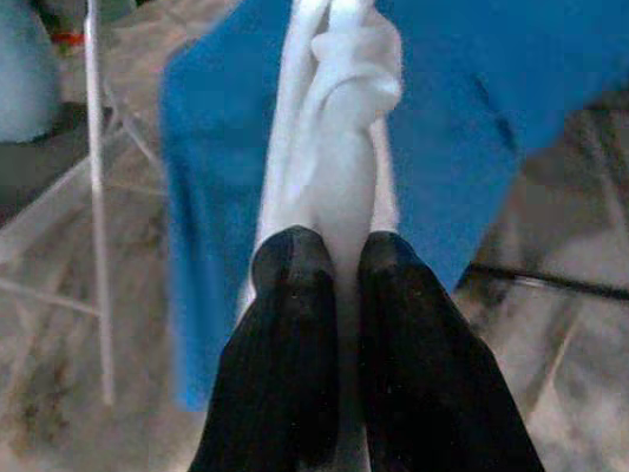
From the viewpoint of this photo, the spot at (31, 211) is 62.4 centimetres away.
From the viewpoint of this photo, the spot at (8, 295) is 101.9 centimetres away.
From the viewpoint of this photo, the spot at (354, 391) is 7.5 centimetres away.
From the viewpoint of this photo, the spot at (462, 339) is 6.4 centimetres away.
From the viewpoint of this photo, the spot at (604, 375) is 83.1 centimetres away.
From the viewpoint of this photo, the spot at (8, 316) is 98.1 centimetres away.
